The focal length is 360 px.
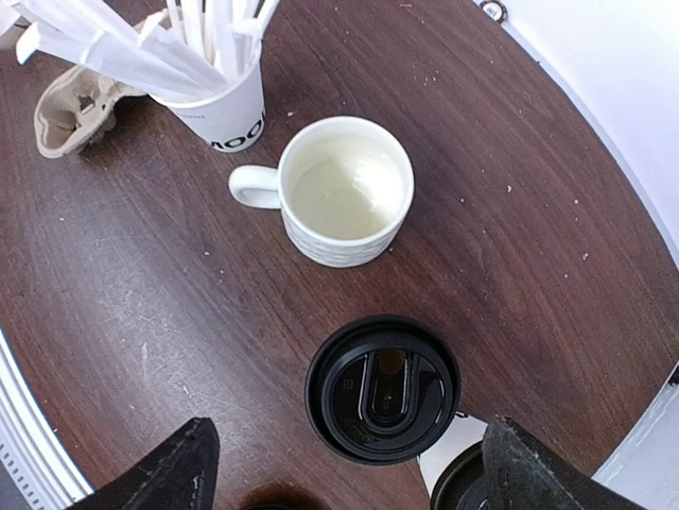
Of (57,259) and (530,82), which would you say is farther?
(530,82)

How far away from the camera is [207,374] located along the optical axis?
289 mm

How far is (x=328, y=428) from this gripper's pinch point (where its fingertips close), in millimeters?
90

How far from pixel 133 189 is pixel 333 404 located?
27.8cm

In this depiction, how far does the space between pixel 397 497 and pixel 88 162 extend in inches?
18.05

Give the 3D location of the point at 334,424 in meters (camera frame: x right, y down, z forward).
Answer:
(-0.005, 0.089, 0.174)

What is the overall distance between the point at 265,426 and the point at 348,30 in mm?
404

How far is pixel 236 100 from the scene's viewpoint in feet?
0.747

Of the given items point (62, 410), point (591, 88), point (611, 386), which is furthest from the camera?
point (591, 88)

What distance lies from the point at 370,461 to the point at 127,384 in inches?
9.55

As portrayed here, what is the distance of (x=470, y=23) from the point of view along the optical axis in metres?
0.354

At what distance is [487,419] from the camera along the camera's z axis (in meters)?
0.295

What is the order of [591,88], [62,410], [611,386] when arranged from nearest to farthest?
[62,410], [611,386], [591,88]

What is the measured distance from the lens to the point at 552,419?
0.296 meters

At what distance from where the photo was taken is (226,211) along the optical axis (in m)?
0.309

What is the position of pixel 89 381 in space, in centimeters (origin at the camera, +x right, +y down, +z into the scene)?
(-25.3, 12.8, 27.9)

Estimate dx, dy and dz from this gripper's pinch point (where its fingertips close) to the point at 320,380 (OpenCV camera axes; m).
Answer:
(-0.014, 0.013, 0.090)

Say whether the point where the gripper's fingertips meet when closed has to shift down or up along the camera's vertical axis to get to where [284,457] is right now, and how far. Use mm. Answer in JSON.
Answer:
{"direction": "down", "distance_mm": 127}

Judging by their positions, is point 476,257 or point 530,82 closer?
point 476,257

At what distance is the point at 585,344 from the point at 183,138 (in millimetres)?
457

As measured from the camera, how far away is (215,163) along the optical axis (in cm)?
31.5

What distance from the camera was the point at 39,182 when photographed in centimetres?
30.3

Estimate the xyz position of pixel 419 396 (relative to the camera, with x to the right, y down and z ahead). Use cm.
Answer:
(4.0, 7.7, 17.9)

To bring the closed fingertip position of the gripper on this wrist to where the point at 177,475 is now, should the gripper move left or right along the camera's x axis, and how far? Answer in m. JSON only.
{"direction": "left", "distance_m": 0.043}

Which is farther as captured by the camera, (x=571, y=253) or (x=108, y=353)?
(x=571, y=253)

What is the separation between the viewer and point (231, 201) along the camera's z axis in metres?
0.311

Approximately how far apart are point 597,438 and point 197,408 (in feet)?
1.372
